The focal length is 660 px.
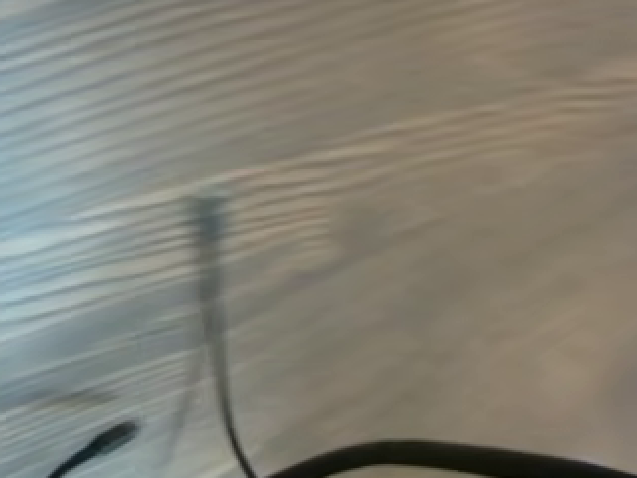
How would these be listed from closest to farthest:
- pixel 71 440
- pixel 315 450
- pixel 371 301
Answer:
pixel 71 440 < pixel 315 450 < pixel 371 301

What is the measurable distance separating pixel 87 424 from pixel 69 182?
12.9cm

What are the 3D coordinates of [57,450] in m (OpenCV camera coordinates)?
(-0.136, 0.110, 0.326)

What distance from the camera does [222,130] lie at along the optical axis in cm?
38.9

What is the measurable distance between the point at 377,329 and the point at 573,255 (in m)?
0.212

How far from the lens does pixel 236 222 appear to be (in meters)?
0.391

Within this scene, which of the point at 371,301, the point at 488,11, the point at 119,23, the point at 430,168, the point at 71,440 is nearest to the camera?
the point at 71,440

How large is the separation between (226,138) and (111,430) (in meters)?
0.180

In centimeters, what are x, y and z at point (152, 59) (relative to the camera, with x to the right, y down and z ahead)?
(-9.4, -10.1, 36.8)

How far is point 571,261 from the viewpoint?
0.559 m

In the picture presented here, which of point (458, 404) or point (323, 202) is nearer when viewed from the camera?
point (323, 202)

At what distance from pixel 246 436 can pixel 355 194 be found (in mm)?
171

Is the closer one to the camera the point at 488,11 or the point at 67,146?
the point at 67,146

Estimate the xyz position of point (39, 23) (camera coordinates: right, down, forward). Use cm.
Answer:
(-14.5, -11.2, 33.5)

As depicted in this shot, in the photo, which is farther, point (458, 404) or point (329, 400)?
point (458, 404)

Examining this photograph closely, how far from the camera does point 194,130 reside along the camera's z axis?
380 millimetres

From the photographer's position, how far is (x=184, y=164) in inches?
14.77

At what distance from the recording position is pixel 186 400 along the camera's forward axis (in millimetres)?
367

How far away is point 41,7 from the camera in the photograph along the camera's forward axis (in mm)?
336

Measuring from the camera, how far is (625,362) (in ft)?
1.950

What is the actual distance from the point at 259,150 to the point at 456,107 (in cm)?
17.1

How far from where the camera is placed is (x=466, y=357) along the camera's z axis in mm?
489

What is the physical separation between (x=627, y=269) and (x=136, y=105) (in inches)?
17.98
